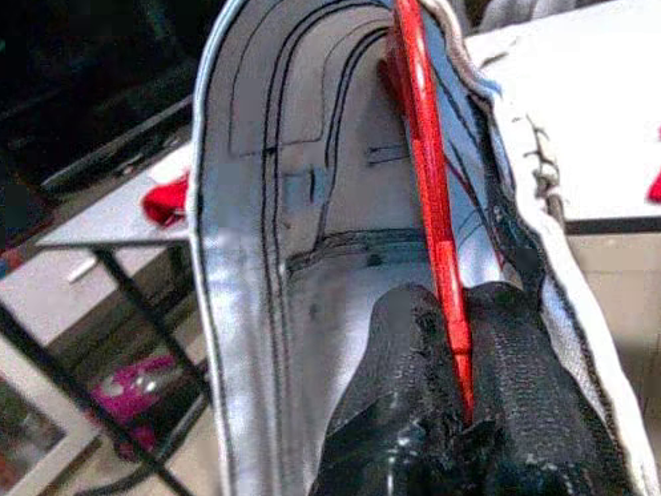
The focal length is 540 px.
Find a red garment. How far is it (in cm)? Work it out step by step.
Location: (162, 204)
Edges: (162, 185), (176, 221)
Size in pixels = sqrt((176 - 162)**2 + (221 - 185)**2) = 39 px
Real size ~ 5.4 cm
Depth = focal length * real size / size in pixels = 540 * 5.4 / 39 = 74.8 cm
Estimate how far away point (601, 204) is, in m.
0.428
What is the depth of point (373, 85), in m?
0.155
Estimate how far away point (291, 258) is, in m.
0.173
